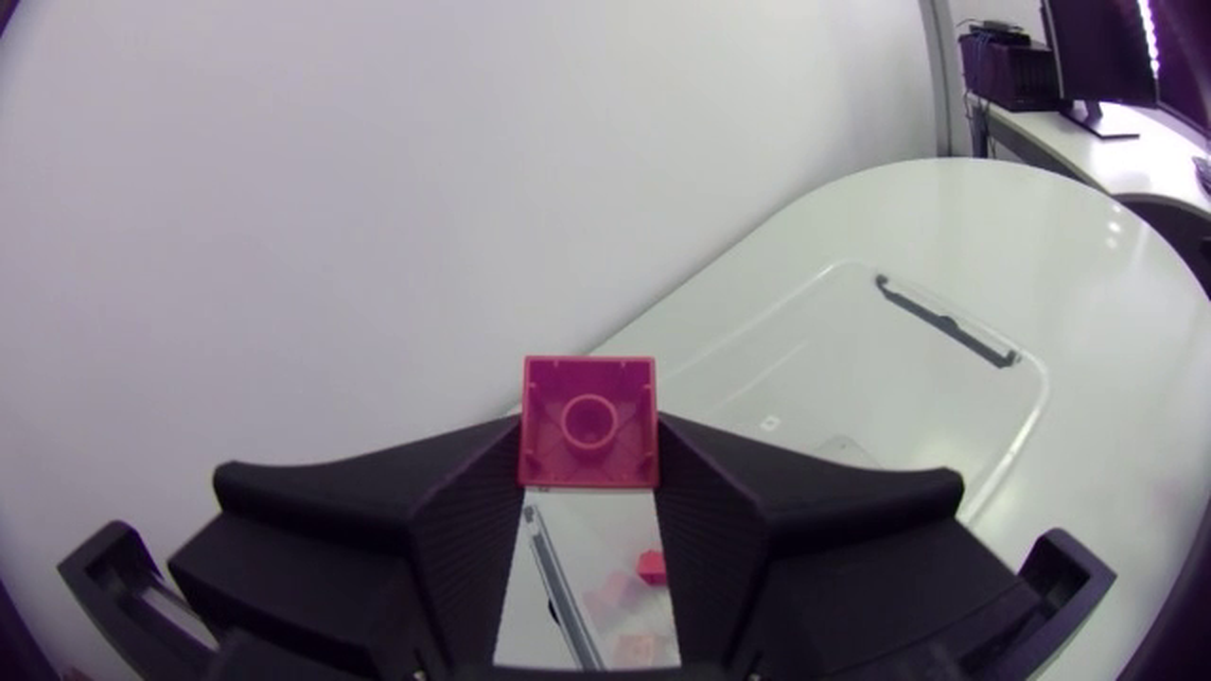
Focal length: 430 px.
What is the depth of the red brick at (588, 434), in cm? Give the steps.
Actual span ≈ 3.1 cm
Edges: (587, 486), (590, 358)
Span in the image = √((590 − 587)² + (486 − 358)²) = 128 px
Depth = focal length × actual span / span in the image = 430 × 3.1 / 128 = 10.4 cm
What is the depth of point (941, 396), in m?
0.314
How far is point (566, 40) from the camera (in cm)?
42.1
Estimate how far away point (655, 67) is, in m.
0.488
